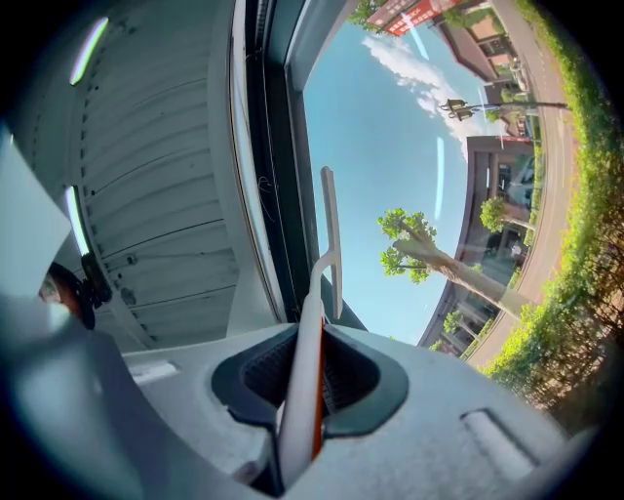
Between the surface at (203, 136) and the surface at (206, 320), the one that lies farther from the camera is the surface at (206, 320).
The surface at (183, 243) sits 1.15 meters from the camera.
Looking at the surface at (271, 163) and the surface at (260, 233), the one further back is the surface at (260, 233).
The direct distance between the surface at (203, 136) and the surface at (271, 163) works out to 1.30 meters.
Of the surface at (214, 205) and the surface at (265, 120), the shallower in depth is the surface at (265, 120).
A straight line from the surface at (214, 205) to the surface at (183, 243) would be 0.48 meters long.
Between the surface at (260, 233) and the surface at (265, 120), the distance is 0.27 meters.
